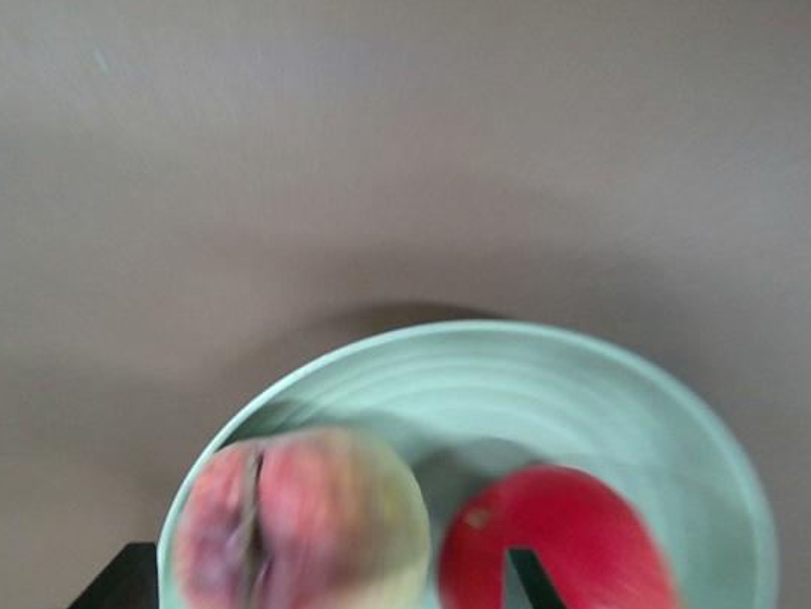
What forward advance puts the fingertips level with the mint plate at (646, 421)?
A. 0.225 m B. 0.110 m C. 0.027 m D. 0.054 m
D.
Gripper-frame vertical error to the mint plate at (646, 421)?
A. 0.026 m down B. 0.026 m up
B.
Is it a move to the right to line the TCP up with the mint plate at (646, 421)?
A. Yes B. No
A.
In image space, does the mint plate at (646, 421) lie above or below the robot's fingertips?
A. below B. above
B.
